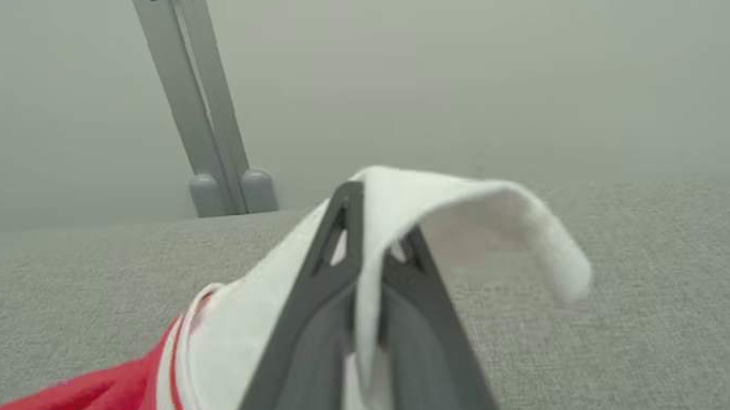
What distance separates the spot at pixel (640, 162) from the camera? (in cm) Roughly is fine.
approximately 65cm
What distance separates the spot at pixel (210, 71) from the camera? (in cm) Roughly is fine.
approximately 60cm
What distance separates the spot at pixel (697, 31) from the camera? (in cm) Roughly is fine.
approximately 56cm
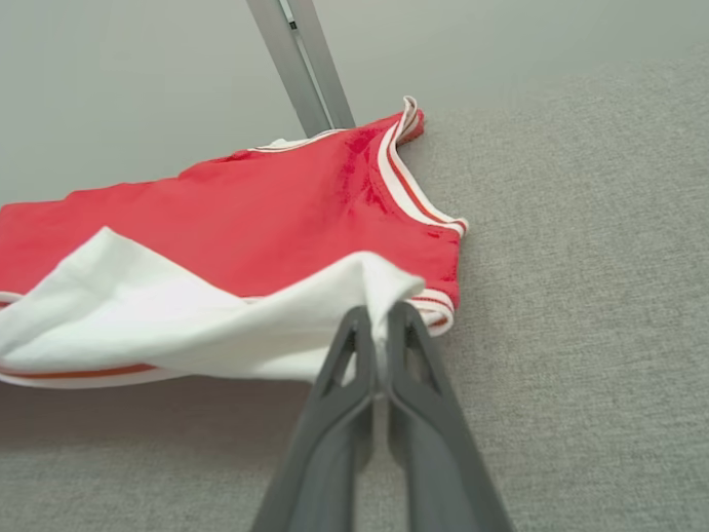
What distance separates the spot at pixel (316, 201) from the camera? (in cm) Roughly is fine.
approximately 29cm
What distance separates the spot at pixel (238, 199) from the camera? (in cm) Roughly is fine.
approximately 34cm
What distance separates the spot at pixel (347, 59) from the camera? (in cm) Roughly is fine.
approximately 67cm
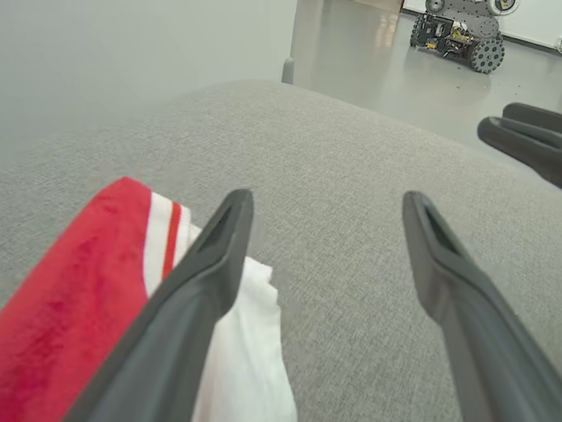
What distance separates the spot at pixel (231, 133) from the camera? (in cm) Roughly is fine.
approximately 37cm
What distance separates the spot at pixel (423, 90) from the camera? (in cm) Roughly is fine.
approximately 217cm
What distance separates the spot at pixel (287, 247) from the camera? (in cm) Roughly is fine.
approximately 25cm
